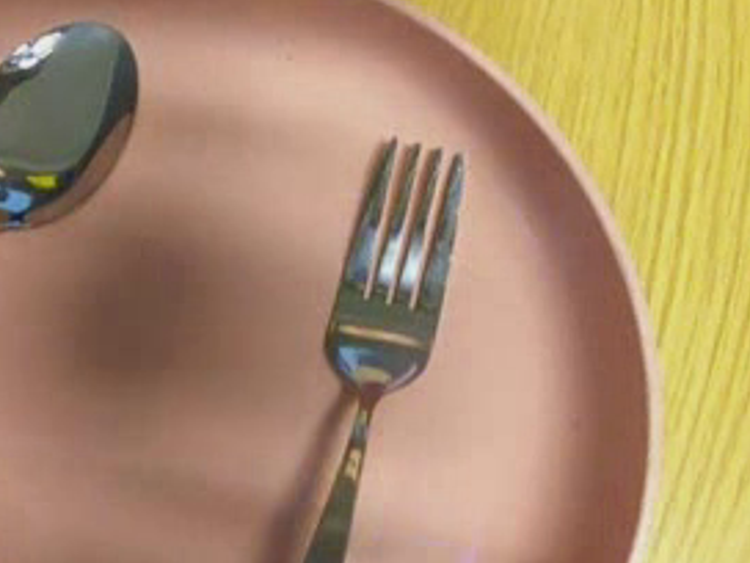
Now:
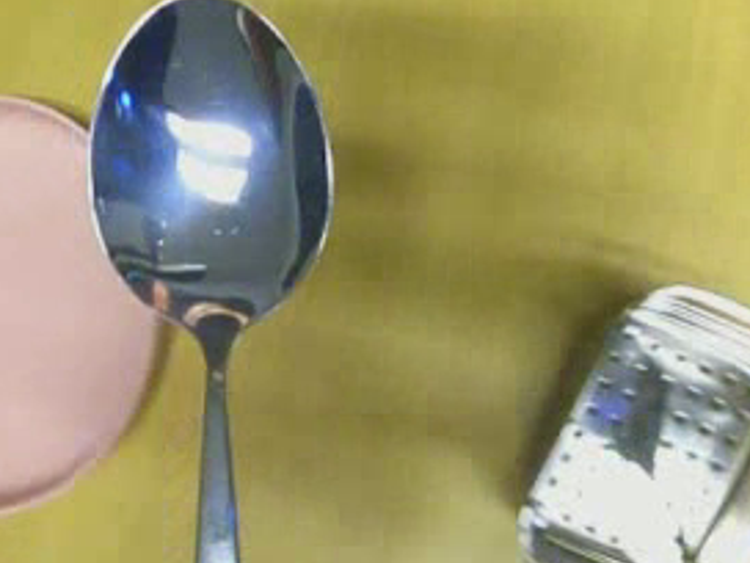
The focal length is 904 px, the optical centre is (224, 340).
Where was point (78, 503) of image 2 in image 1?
out of view
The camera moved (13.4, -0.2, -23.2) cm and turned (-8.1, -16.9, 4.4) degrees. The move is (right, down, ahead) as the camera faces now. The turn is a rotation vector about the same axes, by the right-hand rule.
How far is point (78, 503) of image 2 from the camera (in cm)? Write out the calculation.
Match in image 1: out of view, so can't triangulate
Estimated depth ≈ 39.8 cm
